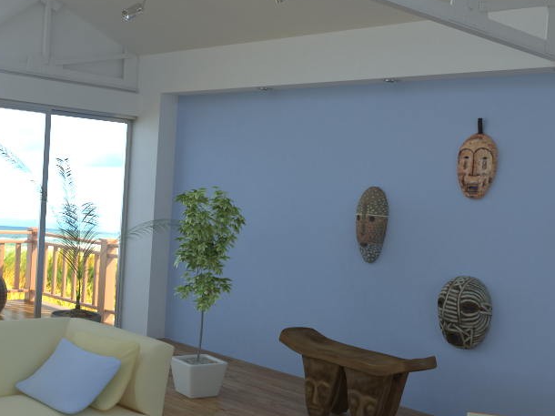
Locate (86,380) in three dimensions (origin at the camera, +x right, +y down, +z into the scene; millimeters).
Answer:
(-865, 781, 3614)

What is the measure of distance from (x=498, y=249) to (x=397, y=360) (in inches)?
37.3

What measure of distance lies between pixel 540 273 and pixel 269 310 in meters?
2.27

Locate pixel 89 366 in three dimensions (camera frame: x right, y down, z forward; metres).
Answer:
(-0.87, 0.73, 3.68)

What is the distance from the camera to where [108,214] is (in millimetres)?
7284

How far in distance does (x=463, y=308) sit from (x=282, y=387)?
4.94 ft

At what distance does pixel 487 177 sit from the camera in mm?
5079

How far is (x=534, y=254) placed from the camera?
4.89m

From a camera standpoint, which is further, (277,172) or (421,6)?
(277,172)

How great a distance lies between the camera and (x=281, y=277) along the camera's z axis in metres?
6.31

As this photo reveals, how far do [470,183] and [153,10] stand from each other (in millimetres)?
2857

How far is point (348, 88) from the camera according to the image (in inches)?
232

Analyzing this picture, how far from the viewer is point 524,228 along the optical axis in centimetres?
494

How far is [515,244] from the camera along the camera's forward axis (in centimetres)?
498

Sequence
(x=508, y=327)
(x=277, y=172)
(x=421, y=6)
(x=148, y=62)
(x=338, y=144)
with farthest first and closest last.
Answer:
(x=148, y=62)
(x=277, y=172)
(x=338, y=144)
(x=508, y=327)
(x=421, y=6)

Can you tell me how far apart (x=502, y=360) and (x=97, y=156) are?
3.94 meters

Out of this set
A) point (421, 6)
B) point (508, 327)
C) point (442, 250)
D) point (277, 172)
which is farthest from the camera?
point (277, 172)

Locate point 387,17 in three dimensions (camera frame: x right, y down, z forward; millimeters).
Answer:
(716, -1245, 5345)

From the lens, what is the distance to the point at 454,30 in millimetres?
5084

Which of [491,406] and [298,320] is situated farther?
[298,320]

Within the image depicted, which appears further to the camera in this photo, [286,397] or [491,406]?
[286,397]

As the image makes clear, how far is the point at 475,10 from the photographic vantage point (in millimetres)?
3961

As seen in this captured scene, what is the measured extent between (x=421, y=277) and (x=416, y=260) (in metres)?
0.12
